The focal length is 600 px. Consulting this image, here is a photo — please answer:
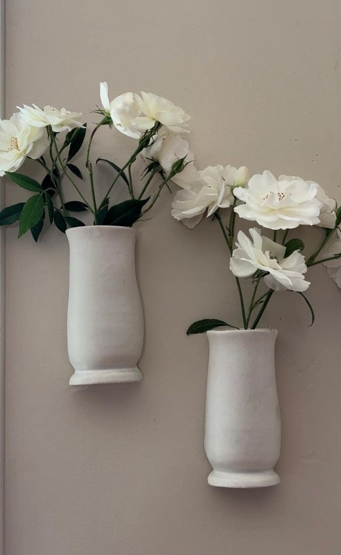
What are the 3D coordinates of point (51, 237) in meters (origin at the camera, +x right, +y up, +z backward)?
(-0.15, 0.05, -0.76)

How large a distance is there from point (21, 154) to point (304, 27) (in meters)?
0.41

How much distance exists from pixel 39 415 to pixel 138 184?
1.02ft

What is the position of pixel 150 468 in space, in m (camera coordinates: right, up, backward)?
(-0.02, -0.23, -0.73)

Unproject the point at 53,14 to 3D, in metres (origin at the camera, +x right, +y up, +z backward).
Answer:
(-0.15, 0.34, -0.78)

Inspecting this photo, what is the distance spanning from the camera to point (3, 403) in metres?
0.73

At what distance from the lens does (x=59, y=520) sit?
72 centimetres

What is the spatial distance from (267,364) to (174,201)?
9.0 inches

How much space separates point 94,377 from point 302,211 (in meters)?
0.30

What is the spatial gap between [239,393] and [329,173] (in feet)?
1.02

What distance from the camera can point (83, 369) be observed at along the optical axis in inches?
27.7

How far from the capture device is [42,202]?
0.72 m

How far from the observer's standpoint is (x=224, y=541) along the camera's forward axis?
0.73 meters

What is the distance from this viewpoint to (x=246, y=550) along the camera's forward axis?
73cm

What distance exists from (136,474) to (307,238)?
365 millimetres

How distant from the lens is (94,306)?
2.30ft

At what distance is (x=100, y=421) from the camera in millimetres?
734

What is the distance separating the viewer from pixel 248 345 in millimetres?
697
